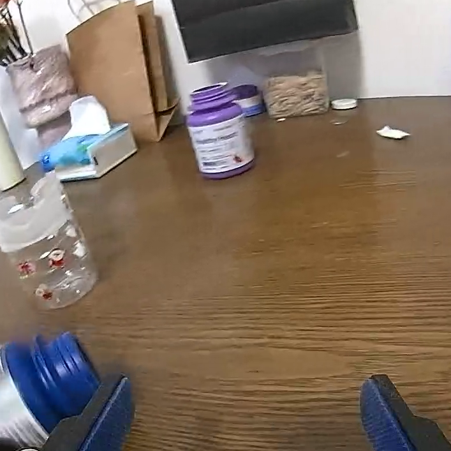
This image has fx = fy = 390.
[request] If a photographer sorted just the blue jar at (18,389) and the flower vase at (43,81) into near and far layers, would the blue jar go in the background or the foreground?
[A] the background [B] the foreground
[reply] B
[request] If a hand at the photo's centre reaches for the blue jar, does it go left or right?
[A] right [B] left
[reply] B
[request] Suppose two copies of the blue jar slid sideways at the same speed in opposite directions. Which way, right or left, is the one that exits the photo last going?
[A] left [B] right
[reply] B
